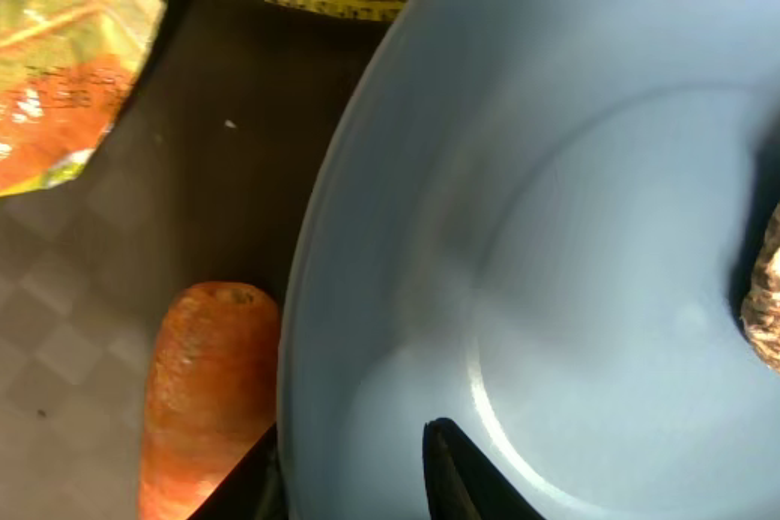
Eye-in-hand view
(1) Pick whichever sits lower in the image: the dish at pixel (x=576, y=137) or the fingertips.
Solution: the fingertips
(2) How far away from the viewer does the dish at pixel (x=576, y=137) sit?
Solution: 11.0cm
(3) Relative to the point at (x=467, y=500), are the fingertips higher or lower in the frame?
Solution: higher
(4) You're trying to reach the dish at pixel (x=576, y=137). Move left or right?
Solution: right
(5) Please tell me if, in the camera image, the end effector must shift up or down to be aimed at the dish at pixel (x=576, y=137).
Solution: up
